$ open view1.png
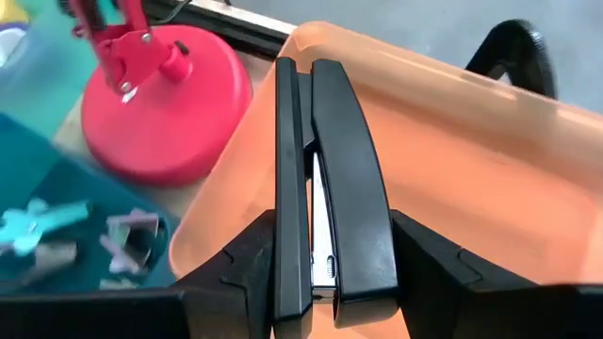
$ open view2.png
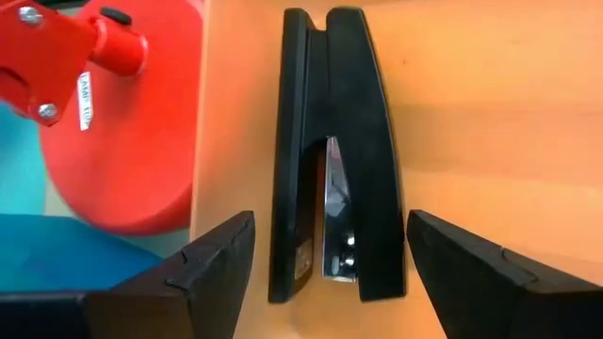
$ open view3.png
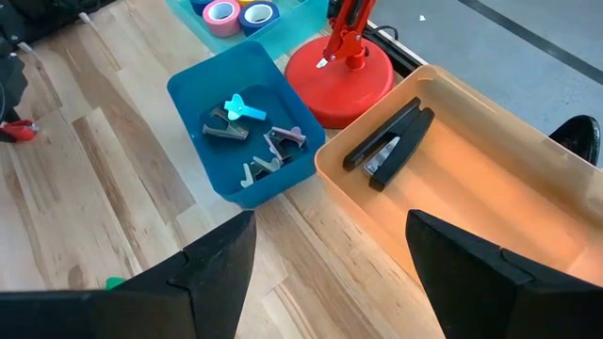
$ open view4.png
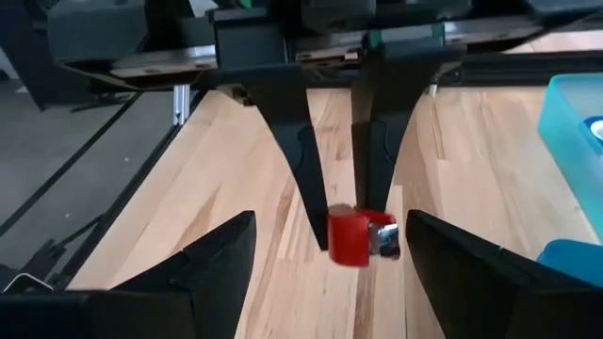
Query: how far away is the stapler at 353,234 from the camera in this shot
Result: Around 10.3 cm.
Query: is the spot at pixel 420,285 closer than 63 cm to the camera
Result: yes
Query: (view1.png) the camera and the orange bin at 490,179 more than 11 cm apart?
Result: yes
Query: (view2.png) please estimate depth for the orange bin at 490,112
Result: 12.5 cm, roughly.
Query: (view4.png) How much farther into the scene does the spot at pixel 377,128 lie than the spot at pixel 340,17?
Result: The spot at pixel 377,128 is farther by 2.1 cm.
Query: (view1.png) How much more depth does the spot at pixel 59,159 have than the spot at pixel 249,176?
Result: Roughly 4.5 cm farther from the camera.
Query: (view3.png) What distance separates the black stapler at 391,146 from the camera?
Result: It's 34.6 cm away.
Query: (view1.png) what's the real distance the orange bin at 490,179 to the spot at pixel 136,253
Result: That's roughly 27.3 cm.
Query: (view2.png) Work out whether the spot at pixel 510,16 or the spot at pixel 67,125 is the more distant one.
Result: the spot at pixel 67,125
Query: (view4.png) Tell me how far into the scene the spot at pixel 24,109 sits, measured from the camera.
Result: It's roughly 242.3 cm from the lens.
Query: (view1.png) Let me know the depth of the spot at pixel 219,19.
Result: Around 27.6 cm.
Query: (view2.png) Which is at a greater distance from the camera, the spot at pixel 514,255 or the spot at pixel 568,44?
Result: Farther: the spot at pixel 568,44
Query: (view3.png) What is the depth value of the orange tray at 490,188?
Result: Roughly 34.1 cm.
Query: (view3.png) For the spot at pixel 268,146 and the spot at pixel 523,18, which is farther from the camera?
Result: That's the spot at pixel 523,18.
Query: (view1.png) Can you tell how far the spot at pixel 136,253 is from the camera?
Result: I'd estimate 22.8 cm.
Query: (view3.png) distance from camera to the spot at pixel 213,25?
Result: 47.2 cm, roughly.
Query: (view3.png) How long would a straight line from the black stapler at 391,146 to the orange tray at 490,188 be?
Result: Around 12.0 cm, point to point.
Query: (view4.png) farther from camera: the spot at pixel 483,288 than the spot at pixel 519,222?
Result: no
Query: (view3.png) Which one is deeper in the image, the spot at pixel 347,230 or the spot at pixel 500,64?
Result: That's the spot at pixel 500,64.
